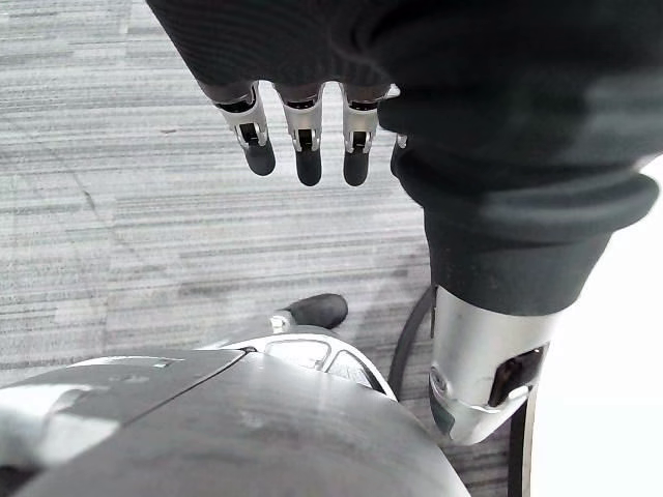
Query: Along the camera's viewing axis, how much farther is the spot at [222, 262] than the spot at [461, 117]? Give it in inches. Round it. Format: JSON
Result: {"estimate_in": 21}
Query: i need the depth for the spot at [95, 327]
Give it in inches. Round it. Format: JSON
Result: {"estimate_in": 21}
Query: What distance is the grey floor located at [124, 207] from the camera at? Give it in inches. Round it. Format: JSON
Result: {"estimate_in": 23}
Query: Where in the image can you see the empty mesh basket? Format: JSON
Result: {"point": null}
